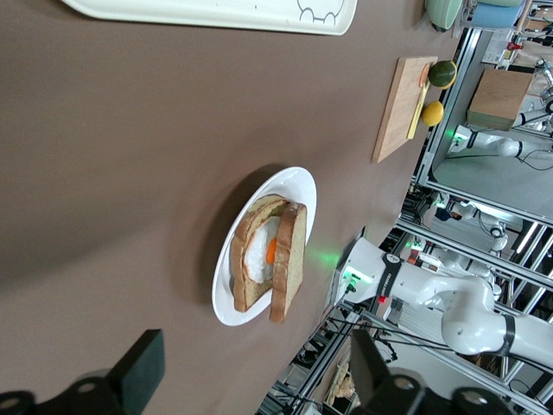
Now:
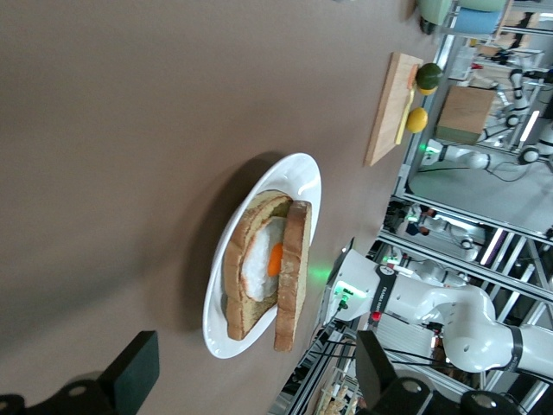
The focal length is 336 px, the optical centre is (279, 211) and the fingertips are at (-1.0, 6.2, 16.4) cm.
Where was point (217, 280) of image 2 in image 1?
[225, 265]
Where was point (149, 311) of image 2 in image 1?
[174, 286]
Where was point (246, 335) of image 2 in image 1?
[249, 308]
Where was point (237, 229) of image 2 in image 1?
[240, 227]
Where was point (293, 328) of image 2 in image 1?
[284, 305]
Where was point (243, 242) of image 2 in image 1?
[245, 237]
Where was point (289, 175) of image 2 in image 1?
[286, 182]
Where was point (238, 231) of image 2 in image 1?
[241, 228]
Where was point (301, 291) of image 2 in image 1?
[296, 276]
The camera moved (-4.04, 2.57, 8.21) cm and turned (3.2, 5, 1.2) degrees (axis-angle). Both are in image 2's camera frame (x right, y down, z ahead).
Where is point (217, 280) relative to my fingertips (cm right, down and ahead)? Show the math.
In image 1: (225, 265)
Lens distortion: small
With the camera's turn undone = (225, 265) rotated by (-3.2, -5, -1.2) degrees = (195, 287)
Shift in x = 195 - 217 = -22 px
Pixels from centre = 195 - 279 = -84 px
Depth = (focal length · move right - pixels from centre · move ahead) / shift = (336 · (-4.04) - (-84) · 8.21) / (-22) = (-1357.44 - (-689.64)) / (-22) = -667.8 / (-22) = 30.4 cm
Right of the camera = (x - centre x) · depth / focal length = (217 - 279) · 30.4 / 336 = -5.6 cm
Down from the camera = (y - centre y) · depth / focal length = (280 - 211) · 30.4 / 336 = 6.2 cm
Offset = (right, down, depth) - fingertips = (-5.6, 6.2, 30.4) - (-1.0, 6.2, 16.4) = (-4.6, 0.0, 14.0) cm
Between the fingers? no
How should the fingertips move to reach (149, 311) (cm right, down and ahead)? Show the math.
In image 1: (174, 286)
Lens distortion: small
With the camera's turn undone = (174, 286) rotated by (-3.2, -5, -1.2) degrees = (141, 311)
Shift in x = 141 - 149 = -8 px, too small to triangulate
Estimated depth ≈ 25.1 cm
Right of the camera ≈ -9.8 cm
Down from the camera ≈ 7.6 cm
Offset = (right, down, depth) - fingertips = (-9.8, 7.6, 25.1) - (-1.0, 6.2, 16.4) = (-8.8, 1.4, 8.7) cm
Between the fingers? no
